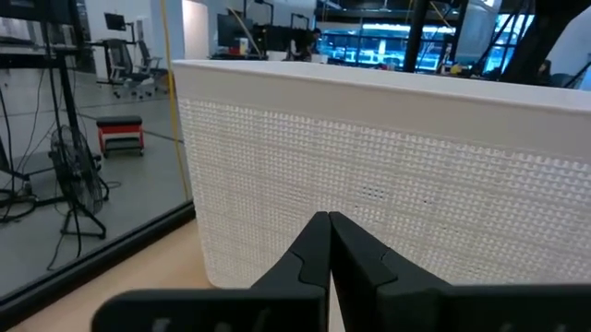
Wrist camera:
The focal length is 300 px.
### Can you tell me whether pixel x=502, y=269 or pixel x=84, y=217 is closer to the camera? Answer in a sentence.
In the depth comparison of pixel x=502, y=269 and pixel x=84, y=217, the closer one is pixel x=502, y=269.

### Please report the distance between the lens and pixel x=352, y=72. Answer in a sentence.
Pixel x=352, y=72 has a depth from the camera of 451mm.

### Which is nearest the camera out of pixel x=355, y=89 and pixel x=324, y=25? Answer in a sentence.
Checking pixel x=355, y=89 against pixel x=324, y=25, the one with less depth is pixel x=355, y=89.

